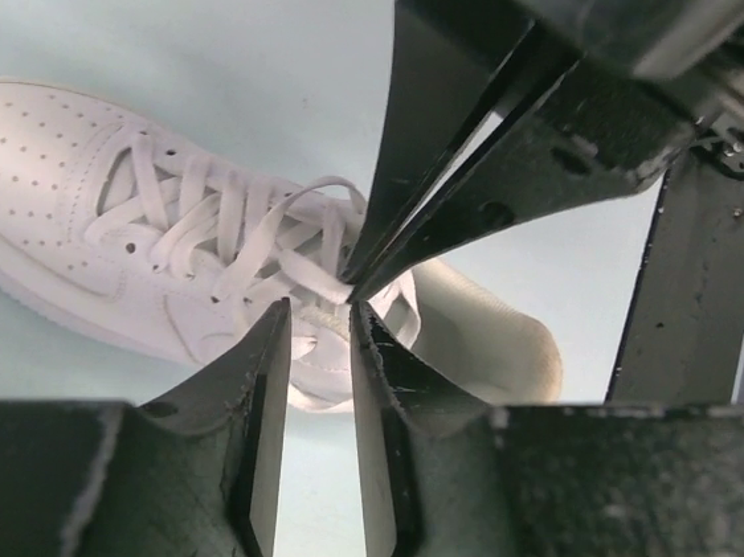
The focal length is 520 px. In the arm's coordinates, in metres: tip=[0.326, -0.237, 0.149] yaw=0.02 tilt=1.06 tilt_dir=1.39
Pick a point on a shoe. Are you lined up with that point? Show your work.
Shoe: pixel (154, 248)
Spot straight below the gripper: (234, 320)
Offset right in the image ≈ -0.044 m
Offset up in the image ≈ 0.026 m
Image right, in the arm's axes = (cos(yaw), sin(yaw)) = (cos(0.02), sin(0.02)) = (1.000, 0.020)
Image up, in the arm's axes = (-sin(yaw), cos(yaw)) = (-0.020, 1.000)
Move = offset right × image right + offset up × image up = -0.044 × (1.000, 0.020) + 0.026 × (-0.020, 1.000) = (-0.045, 0.025) m
New position = tip + move = (0.326, -0.237) + (-0.045, 0.025) = (0.281, -0.212) m
Length of the move = √((-0.045)² + 0.025²) = 0.051 m
Lined up (within 0.02 m)? 0.051 ≥ 0.02, so no
